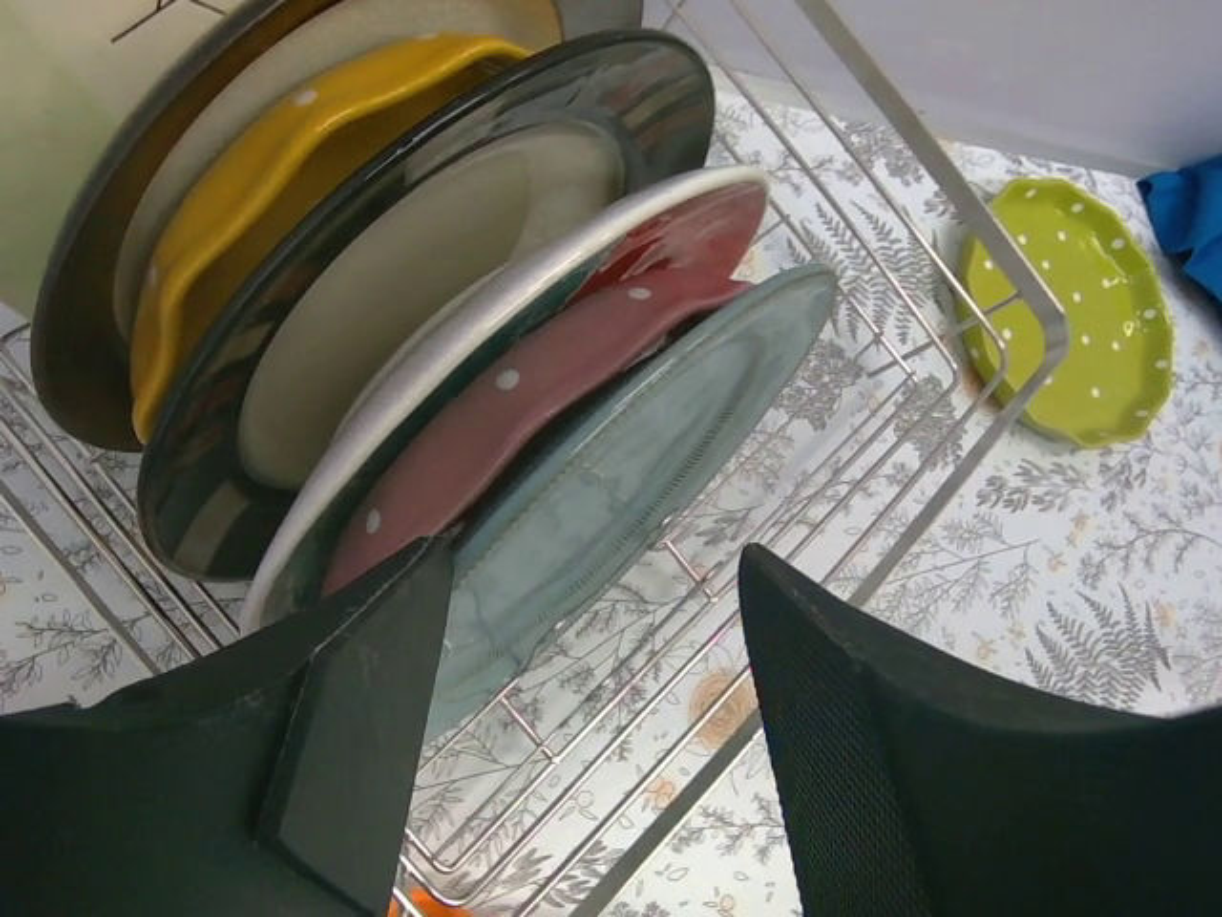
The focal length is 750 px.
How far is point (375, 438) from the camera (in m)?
0.150
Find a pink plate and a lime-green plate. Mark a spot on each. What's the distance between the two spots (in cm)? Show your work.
Pink plate: at (600, 335), depth ≈ 19.0 cm
Lime-green plate: at (1110, 386), depth ≈ 52.8 cm
Difference in the image plane ≈ 36.6 cm
Depth difference = 52.8 - 19.0 = 33.8 cm
Distance = sqrt(difference in the image plane^2 + depth difference^2) = sqrt(36.6^2 + 33.8^2) = 49.8 cm
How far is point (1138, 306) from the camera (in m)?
0.550
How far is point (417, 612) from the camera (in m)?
0.123
